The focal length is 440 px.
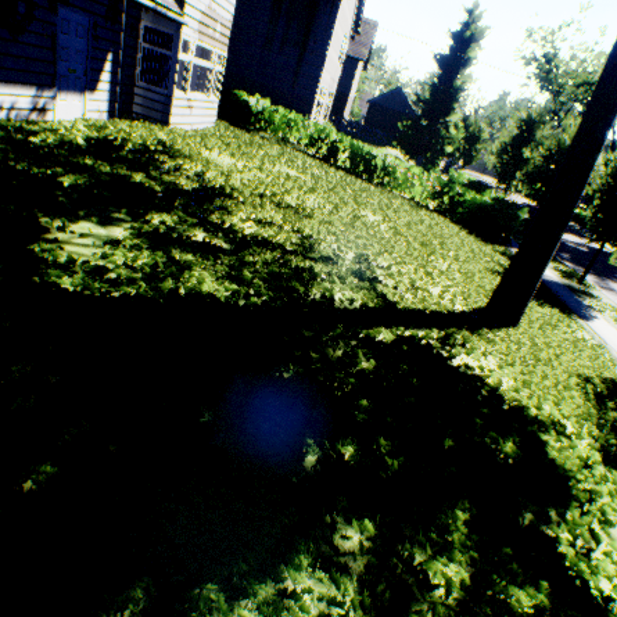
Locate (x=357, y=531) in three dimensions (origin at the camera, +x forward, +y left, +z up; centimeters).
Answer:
(309, -35, -160)

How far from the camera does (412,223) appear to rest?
16.4 m

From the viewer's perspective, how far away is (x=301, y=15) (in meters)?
23.2

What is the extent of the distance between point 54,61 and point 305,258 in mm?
7141

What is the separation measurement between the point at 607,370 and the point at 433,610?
30.2ft

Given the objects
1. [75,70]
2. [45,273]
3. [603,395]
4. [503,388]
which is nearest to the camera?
[45,273]

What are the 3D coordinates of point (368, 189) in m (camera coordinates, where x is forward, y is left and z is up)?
(19.17, -2.59, 5.06)

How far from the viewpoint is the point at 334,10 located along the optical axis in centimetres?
2287

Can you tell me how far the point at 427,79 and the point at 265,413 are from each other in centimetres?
7917

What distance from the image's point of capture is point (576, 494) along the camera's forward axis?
15.7ft

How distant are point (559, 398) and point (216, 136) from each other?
1372cm

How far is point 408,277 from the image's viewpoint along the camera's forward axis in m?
9.95

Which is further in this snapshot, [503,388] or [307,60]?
[307,60]

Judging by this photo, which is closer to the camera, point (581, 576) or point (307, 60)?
point (581, 576)

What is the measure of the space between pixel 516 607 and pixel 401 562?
3.03ft

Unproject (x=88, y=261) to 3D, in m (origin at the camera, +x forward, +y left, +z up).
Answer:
(5.04, 2.45, 0.51)

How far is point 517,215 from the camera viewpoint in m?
20.7

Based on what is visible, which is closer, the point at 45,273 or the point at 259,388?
the point at 259,388

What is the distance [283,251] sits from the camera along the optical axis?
7.80 m

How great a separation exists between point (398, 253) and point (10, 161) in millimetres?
8265

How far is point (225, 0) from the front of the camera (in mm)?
14731

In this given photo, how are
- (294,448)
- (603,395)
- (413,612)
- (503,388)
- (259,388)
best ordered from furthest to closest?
(603,395) → (503,388) → (259,388) → (294,448) → (413,612)

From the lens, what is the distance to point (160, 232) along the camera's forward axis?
6560mm
